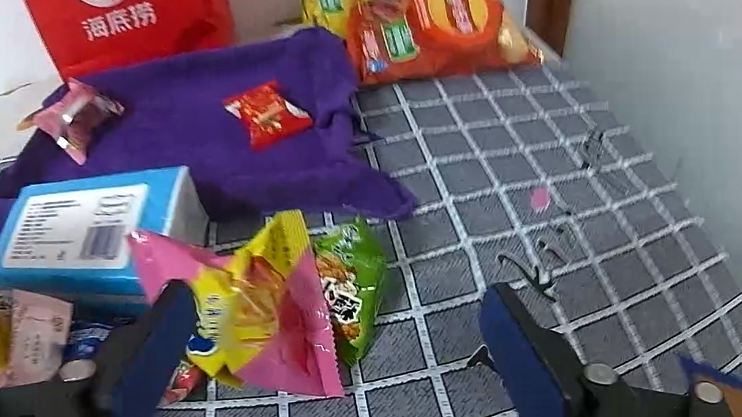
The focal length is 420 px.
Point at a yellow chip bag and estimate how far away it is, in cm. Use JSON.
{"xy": [328, 4], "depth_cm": 45.1}
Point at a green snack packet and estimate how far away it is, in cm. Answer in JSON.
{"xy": [350, 259], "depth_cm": 22.0}
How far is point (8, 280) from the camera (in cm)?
21.3
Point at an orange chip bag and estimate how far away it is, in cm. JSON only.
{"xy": [441, 31], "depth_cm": 39.2}
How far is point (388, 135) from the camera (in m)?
0.352
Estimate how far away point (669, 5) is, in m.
0.344
